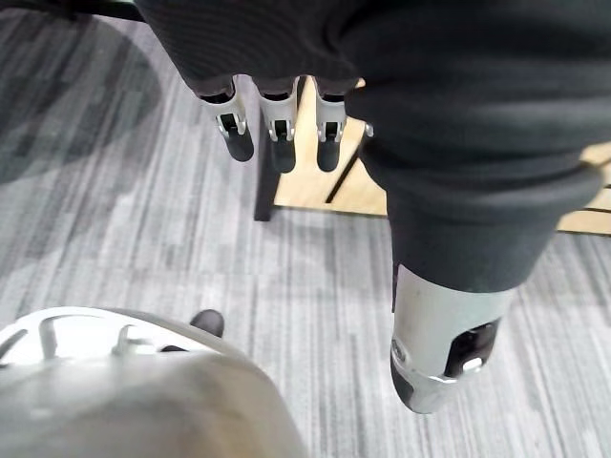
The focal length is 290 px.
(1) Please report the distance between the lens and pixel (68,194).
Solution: Roughly 24.0 in from the viewpoint.
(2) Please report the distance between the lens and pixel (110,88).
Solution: Roughly 29.5 in from the viewpoint.
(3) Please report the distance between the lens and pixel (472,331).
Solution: Roughly 3.3 in from the viewpoint.
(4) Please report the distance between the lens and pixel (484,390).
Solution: Roughly 26.9 in from the viewpoint.
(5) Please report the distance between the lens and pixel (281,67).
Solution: Roughly 3.1 in from the viewpoint.
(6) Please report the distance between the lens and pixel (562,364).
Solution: Roughly 29.8 in from the viewpoint.
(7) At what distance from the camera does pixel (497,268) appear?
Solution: Approximately 2.8 in.
